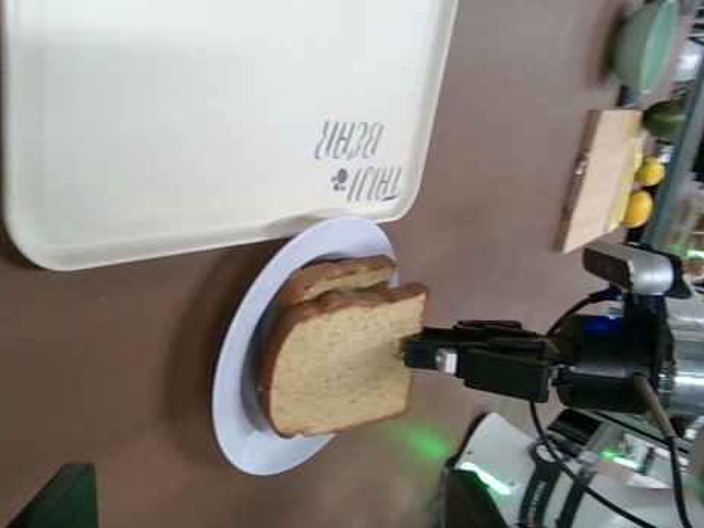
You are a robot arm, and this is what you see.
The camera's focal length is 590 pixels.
The gripper's remaining advance to be level with the plate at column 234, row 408 is 25.4cm.
The gripper's remaining advance to be level with the tray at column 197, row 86 is 19.5cm.
Relative to my fingers, the tray is on my left.
The TCP, moving up or down in the tool frame to center on the tray, needs to go 15.6cm up.
From the hand's current position, the plate is to the left.
